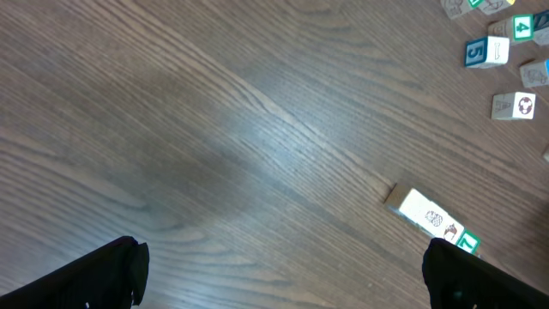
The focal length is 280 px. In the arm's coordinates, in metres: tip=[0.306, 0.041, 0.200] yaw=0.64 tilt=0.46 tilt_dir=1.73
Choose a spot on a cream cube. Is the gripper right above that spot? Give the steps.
Cream cube: pixel (534, 69)
Going straight down, the gripper lands at: (231, 176)
Gap right in the picture ≈ 0.380 m
Gap up in the picture ≈ 0.131 m
Picture right, in the arm's axes = (cos(yaw), sin(yaw)) = (cos(0.64), sin(0.64)) = (0.802, 0.597)
Picture up, in the arm's axes = (-sin(yaw), cos(yaw)) = (-0.597, 0.802)
Move = gap right * picture right + gap up * picture up = 0.380 * (0.802, 0.597) + 0.131 * (-0.597, 0.802) = (0.227, 0.332) m
Target = tip + move = (0.306, 0.041) + (0.227, 0.332) = (0.533, 0.373) m
Length of the move = sqrt(0.227^2 + 0.332^2) = 0.402 m
Lined up (within 0.02 m)? 0.402 >= 0.02, so no
